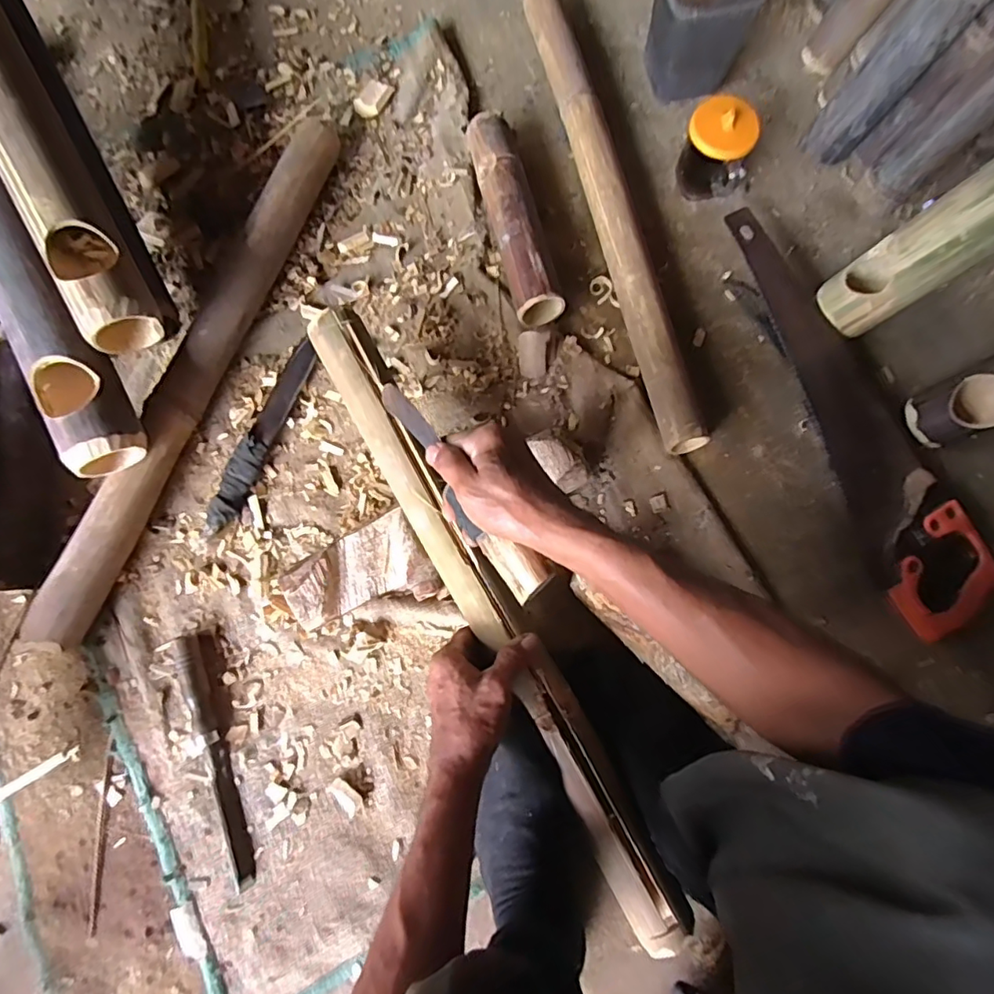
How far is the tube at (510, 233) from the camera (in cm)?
66.8
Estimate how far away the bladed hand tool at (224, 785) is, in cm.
54.3
